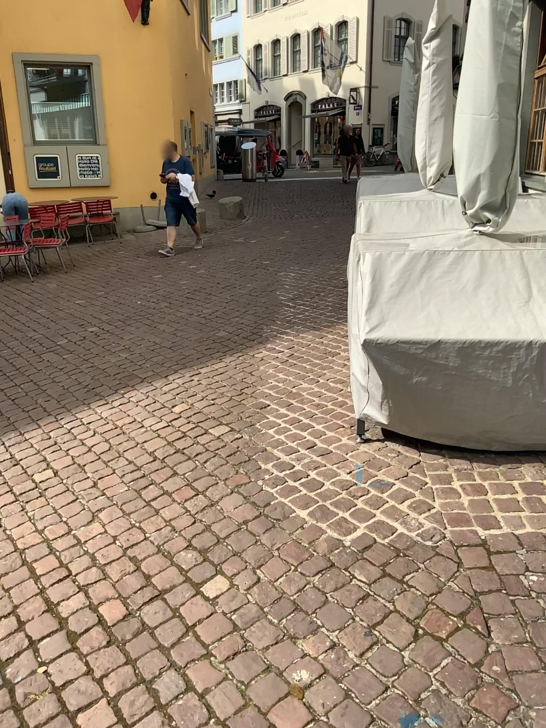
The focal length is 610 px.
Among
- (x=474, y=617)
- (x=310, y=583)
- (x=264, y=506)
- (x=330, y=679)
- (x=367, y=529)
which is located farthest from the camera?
(x=264, y=506)

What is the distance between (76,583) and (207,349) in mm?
2473

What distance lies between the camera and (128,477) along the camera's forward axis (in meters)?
2.84

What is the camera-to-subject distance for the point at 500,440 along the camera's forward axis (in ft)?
8.98

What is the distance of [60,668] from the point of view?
1833mm

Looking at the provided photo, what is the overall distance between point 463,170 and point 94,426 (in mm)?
2363

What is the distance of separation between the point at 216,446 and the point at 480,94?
2.07 meters

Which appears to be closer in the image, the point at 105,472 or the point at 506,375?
the point at 506,375

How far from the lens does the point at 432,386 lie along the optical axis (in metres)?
2.64

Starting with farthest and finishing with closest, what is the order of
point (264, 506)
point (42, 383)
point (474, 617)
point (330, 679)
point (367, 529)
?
point (42, 383), point (264, 506), point (367, 529), point (474, 617), point (330, 679)

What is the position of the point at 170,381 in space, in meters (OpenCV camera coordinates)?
(-0.66, 0.16, 3.94)

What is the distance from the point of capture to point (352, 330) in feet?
8.58

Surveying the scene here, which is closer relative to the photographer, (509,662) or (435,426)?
(509,662)

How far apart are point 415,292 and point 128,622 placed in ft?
5.69

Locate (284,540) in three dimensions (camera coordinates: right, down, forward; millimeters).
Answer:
(48, 698, 2291)

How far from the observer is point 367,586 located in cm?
202

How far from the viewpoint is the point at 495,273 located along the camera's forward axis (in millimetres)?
2719

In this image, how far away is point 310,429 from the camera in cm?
311

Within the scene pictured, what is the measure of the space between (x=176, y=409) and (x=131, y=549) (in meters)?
1.25

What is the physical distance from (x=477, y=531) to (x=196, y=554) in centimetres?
105

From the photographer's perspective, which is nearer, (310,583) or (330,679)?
(330,679)

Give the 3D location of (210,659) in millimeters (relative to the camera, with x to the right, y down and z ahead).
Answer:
(-182, 901, 1795)

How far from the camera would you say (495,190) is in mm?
2916
